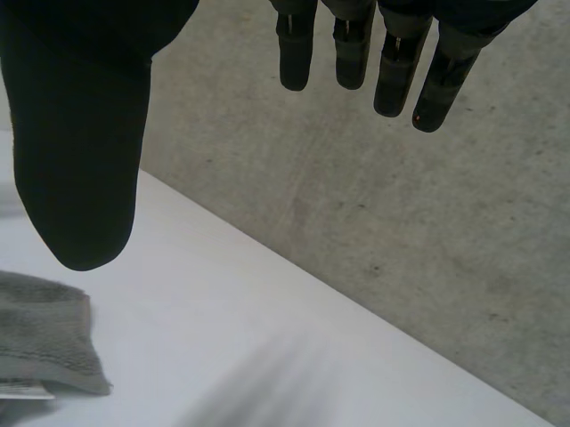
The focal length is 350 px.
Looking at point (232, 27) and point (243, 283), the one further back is point (232, 27).
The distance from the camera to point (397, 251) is sixty-three centimetres.
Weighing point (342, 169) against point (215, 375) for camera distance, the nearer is point (215, 375).
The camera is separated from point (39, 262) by thirty-nine centimetres.
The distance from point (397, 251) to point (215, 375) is forty-one centimetres.
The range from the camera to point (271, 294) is fifty-five centimetres.
